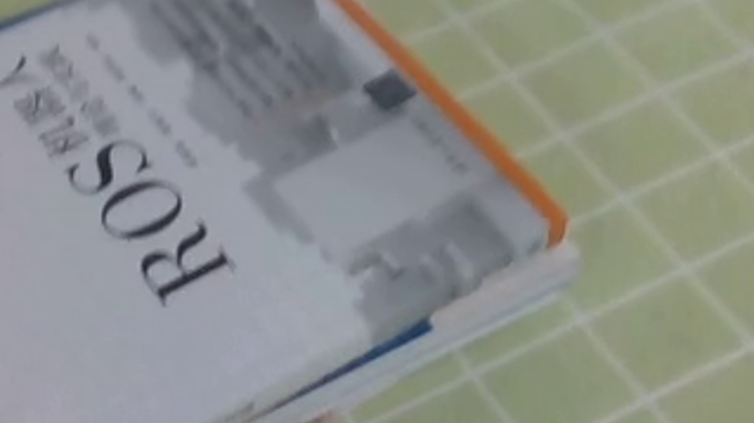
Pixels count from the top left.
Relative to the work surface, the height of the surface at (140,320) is 0.058 metres.
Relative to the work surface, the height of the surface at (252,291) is 0.058 metres.
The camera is 0.435 metres above the work surface.
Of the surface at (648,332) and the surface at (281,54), the surface at (281,54) is higher.
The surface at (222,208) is 0.059 metres above the work surface.
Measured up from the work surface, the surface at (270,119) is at 0.059 metres.
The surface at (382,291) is 0.057 metres above the work surface.
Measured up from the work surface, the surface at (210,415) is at 0.056 metres.
